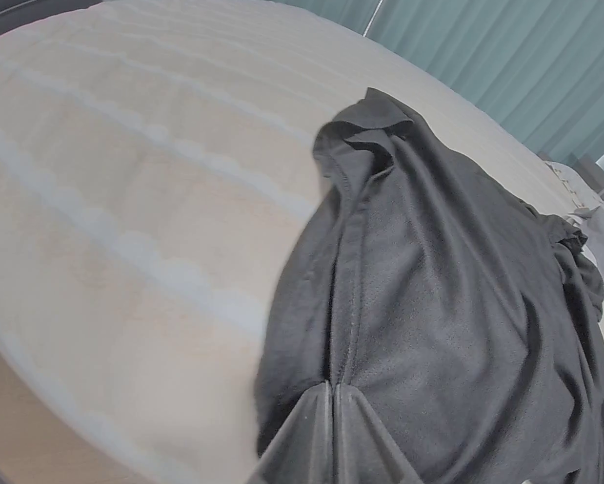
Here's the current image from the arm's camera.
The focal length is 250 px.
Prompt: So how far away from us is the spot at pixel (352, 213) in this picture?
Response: 15.3 cm

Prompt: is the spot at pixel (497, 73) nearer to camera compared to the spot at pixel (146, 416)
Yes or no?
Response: No

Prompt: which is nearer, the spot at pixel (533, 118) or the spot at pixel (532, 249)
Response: The spot at pixel (532, 249)

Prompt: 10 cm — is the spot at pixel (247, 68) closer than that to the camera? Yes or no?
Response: No

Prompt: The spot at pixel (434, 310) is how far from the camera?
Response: 12.3 cm

